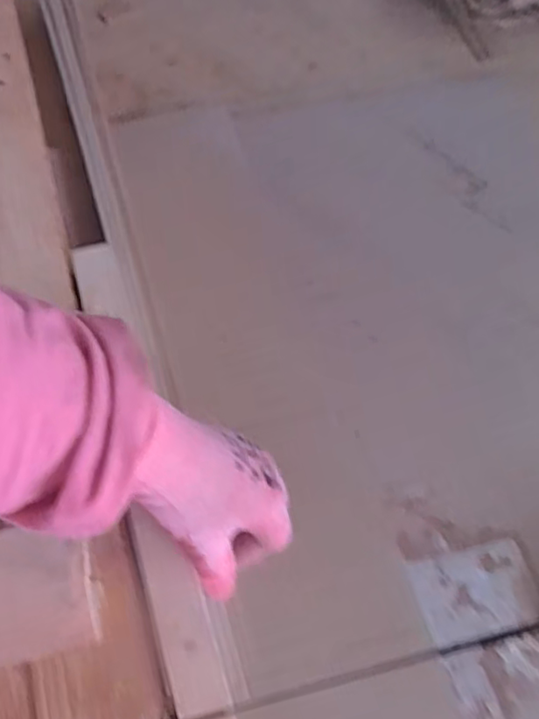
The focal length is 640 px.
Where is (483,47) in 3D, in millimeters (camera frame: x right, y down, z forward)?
(214, -317, 744)

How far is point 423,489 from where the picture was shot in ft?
1.56

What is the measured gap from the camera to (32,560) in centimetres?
36.9

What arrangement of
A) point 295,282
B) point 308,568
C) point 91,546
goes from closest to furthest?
point 91,546, point 308,568, point 295,282

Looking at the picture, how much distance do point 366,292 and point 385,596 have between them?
24.1cm

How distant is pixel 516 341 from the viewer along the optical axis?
0.56m

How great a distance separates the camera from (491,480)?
48.7cm

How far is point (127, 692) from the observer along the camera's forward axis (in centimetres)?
34.4

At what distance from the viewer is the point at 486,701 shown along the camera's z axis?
407mm

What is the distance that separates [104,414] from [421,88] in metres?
0.55

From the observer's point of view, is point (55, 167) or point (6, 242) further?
point (55, 167)

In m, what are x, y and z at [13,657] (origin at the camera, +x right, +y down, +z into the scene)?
(-0.152, 0.177, 0.346)

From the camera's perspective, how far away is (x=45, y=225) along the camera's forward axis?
50.1 cm

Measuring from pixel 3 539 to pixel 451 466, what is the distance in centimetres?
32.0

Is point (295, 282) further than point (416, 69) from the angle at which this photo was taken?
No

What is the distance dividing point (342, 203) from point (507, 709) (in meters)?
0.41

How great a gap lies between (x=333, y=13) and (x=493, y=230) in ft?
0.98

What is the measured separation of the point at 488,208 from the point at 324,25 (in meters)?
0.26

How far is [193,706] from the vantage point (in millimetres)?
340

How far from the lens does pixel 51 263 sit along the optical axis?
48.5 centimetres

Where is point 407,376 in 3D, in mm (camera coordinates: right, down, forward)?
(102, 16, 514)

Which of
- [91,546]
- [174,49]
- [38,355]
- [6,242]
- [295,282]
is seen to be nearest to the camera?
[38,355]

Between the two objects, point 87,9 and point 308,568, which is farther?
point 87,9
